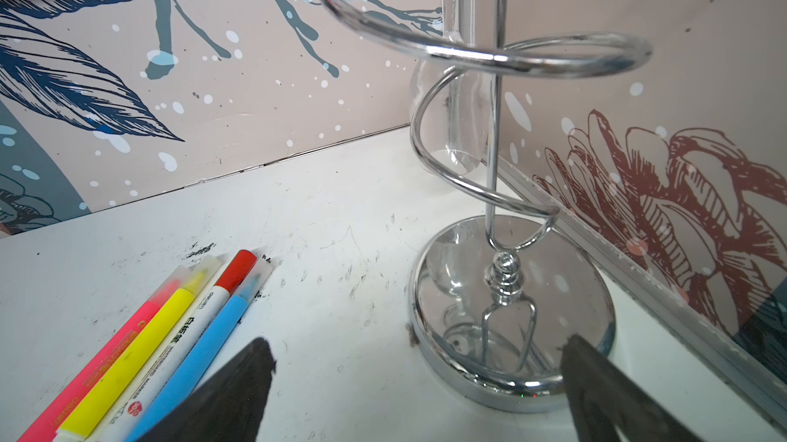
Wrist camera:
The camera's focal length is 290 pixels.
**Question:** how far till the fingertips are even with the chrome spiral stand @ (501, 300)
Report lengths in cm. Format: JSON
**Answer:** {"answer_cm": 9.4}

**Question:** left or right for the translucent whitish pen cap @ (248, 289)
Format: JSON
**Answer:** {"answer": "left"}

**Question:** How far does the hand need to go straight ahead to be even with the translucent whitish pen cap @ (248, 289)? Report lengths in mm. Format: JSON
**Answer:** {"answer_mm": 123}

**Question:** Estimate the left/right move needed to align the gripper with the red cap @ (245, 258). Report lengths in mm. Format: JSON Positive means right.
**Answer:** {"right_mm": -161}

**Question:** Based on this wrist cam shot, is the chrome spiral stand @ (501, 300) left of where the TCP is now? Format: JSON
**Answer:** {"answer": false}

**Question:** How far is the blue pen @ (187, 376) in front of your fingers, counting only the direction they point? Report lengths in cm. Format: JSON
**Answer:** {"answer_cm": 6.0}

